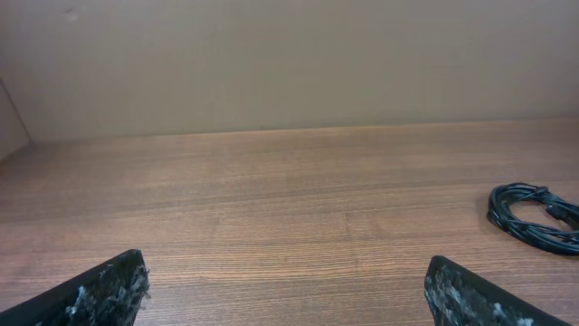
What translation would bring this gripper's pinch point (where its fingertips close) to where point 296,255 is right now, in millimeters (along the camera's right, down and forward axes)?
(8, 68, 230)

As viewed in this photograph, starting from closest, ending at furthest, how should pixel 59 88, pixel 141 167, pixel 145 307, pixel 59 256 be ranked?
pixel 145 307
pixel 59 256
pixel 141 167
pixel 59 88

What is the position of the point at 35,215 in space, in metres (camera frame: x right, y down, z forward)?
(-0.359, 0.072, 0.409)

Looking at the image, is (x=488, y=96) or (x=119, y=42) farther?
(x=488, y=96)

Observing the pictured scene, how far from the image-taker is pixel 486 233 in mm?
340

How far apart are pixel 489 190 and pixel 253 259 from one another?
340 mm

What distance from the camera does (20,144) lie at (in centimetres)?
61.2

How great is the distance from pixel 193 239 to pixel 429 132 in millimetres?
484

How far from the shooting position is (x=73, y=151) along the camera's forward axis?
586 millimetres

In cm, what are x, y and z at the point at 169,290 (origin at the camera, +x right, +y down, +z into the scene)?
(-12.1, 12.7, 29.3)

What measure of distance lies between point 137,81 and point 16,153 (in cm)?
29.1

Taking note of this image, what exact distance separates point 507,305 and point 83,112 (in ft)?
2.449

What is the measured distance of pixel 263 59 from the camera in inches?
22.44

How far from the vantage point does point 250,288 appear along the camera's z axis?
290mm

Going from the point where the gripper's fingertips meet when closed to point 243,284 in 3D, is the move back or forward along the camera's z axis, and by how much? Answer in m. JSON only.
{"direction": "forward", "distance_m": 0.200}

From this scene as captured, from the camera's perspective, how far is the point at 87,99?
0.600 m

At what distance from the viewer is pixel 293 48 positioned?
56.1 centimetres

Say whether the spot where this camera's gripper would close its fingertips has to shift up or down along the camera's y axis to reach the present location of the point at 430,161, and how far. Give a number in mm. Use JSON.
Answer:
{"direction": "up", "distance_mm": 38}

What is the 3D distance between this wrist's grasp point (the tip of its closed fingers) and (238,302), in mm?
212

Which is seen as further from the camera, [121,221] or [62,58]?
[62,58]

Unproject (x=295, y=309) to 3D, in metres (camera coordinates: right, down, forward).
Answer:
(0.005, 0.134, 0.268)

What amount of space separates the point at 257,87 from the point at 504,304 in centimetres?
57.6

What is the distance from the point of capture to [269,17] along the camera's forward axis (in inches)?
20.99

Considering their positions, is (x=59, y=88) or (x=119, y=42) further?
(x=59, y=88)

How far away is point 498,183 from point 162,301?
0.465 meters

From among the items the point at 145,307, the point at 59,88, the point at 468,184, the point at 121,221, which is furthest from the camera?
the point at 59,88

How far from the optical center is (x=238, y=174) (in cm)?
47.7
